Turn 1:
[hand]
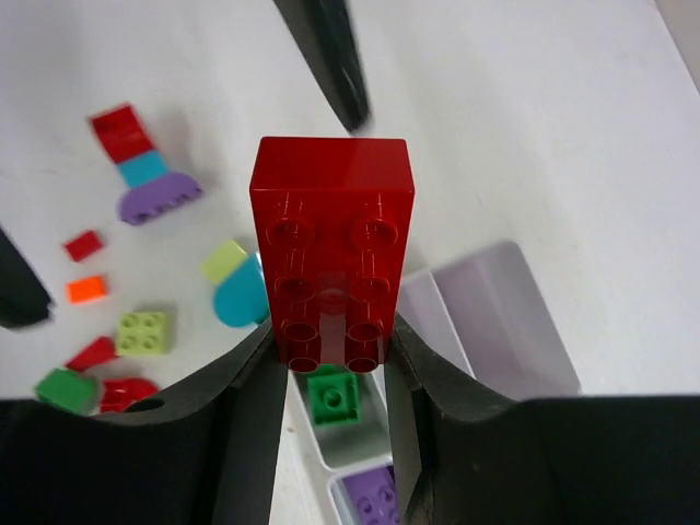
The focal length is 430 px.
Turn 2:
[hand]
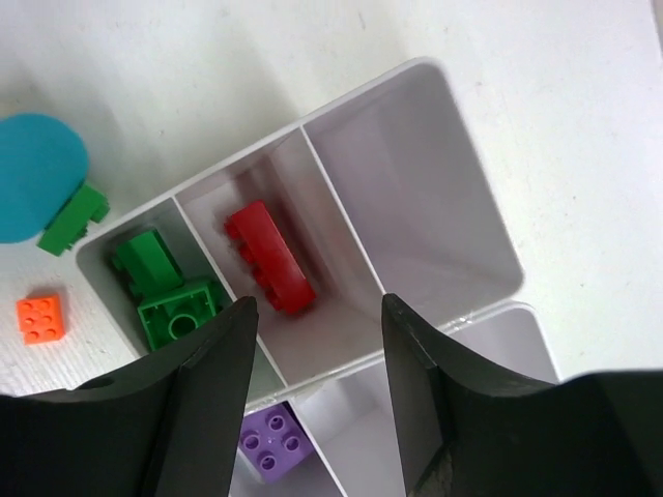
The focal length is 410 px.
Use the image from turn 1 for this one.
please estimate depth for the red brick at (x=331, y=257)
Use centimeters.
9cm.
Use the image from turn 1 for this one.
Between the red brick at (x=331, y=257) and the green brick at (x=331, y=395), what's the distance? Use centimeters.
22cm.
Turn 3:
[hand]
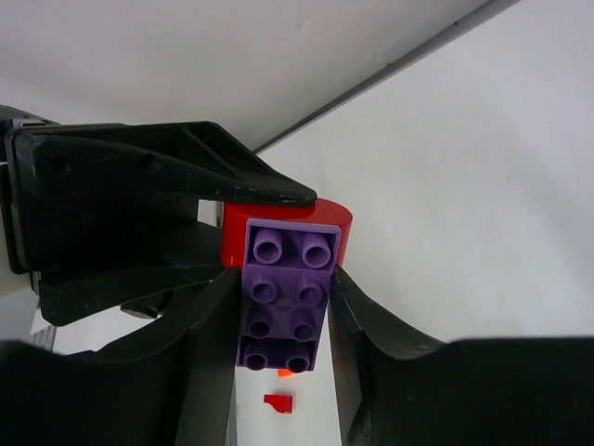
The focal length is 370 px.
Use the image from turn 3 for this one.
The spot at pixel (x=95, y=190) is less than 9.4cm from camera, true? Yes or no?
No.
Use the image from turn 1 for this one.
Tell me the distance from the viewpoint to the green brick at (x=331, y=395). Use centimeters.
29cm.
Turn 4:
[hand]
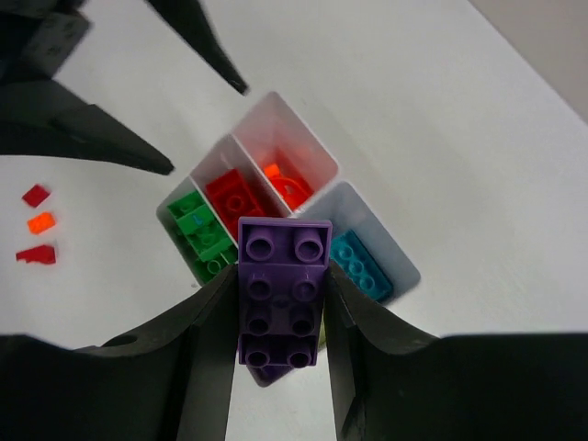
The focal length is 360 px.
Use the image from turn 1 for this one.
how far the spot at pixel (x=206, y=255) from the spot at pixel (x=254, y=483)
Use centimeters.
28cm.
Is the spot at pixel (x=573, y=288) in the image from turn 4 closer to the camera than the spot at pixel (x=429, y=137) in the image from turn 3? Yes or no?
Yes.
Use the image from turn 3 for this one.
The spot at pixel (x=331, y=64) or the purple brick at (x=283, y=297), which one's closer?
The purple brick at (x=283, y=297).
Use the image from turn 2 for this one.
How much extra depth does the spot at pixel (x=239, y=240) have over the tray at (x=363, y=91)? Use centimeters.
10cm.
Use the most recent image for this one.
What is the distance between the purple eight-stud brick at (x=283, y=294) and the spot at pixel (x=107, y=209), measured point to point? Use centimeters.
35cm.
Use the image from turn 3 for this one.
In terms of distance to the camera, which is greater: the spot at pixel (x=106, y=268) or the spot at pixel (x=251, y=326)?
The spot at pixel (x=106, y=268).
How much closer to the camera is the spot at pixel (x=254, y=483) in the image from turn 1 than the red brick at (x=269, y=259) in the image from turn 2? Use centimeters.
13cm.
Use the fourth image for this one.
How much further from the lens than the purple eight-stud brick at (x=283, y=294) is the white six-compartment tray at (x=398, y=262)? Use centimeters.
14cm.
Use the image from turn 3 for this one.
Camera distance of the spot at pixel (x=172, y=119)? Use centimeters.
67cm.
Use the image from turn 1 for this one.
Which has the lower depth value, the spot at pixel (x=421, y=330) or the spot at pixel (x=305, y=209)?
The spot at pixel (x=305, y=209).
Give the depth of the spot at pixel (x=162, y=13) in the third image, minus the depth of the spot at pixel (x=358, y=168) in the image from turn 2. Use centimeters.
29cm.
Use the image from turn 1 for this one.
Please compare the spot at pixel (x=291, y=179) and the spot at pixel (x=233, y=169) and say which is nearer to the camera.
The spot at pixel (x=291, y=179).
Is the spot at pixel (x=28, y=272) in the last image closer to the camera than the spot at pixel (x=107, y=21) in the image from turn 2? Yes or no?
No.
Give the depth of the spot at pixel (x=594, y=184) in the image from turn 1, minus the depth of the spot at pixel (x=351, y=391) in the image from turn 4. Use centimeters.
33cm.
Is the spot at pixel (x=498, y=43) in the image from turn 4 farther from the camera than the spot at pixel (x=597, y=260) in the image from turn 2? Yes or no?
Yes.
